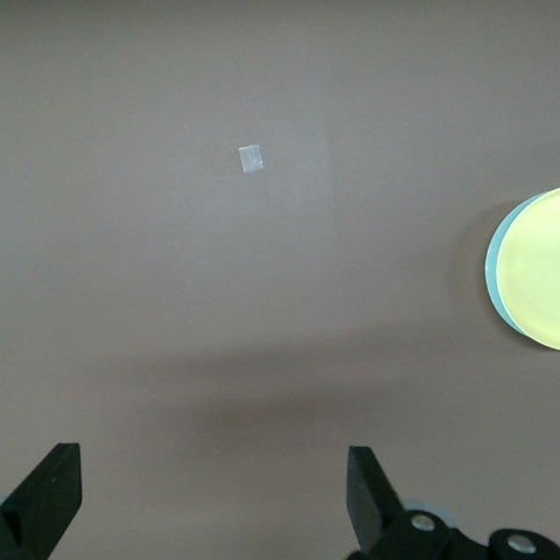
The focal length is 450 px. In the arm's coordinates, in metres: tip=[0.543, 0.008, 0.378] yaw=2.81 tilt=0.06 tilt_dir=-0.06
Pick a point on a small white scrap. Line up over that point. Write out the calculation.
Small white scrap: pixel (252, 160)
Spot straight below the gripper: (255, 302)
Gap right in the image ≈ 0.000 m
Gap up in the image ≈ 0.168 m
Image right, in the arm's axes = (cos(yaw), sin(yaw)) = (cos(2.81), sin(2.81)) = (-0.946, 0.326)
Image up, in the arm's axes = (-sin(yaw), cos(yaw)) = (-0.326, -0.946)
Move = gap right · image right + gap up · image up = 0.000 · (-0.946, 0.326) + 0.168 · (-0.326, -0.946) = (-0.055, -0.159) m
Target = tip + move = (0.543, 0.008) + (-0.055, -0.159) = (0.488, -0.151) m
Length of the move = √((-0.055)² + (-0.159)²) = 0.168 m
Lined up before the move (within 0.02 m)? 0.168 ≥ 0.02, so no
